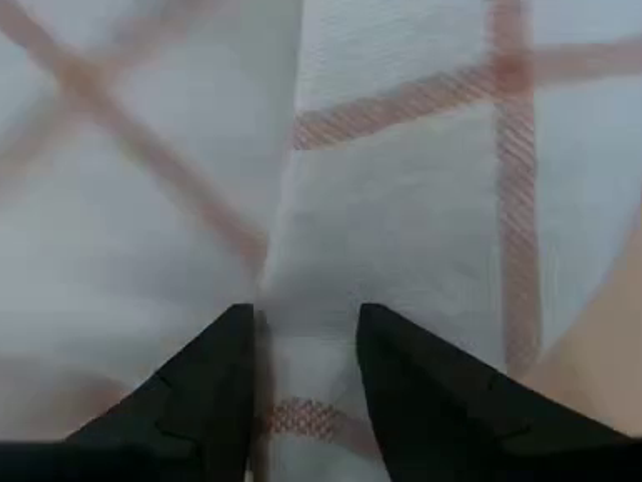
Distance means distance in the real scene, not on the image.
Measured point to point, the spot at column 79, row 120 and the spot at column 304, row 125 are 4.3 cm apart.
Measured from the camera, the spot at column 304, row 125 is 10.5 cm away.
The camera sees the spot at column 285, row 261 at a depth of 10.5 cm.
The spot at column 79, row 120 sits 9.8 cm from the camera.
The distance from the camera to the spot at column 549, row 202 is 11.0 cm.
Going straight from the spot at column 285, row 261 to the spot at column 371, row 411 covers 3.2 cm.
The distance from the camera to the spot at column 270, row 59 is 10.4 cm.
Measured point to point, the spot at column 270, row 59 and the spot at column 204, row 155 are 2.3 cm apart.
